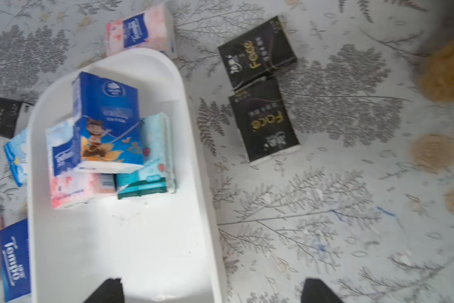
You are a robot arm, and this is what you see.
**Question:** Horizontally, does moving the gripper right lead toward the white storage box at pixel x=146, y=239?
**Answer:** no

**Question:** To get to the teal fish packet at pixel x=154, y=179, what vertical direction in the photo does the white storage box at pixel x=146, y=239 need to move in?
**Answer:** up

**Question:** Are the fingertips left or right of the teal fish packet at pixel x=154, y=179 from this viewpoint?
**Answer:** right

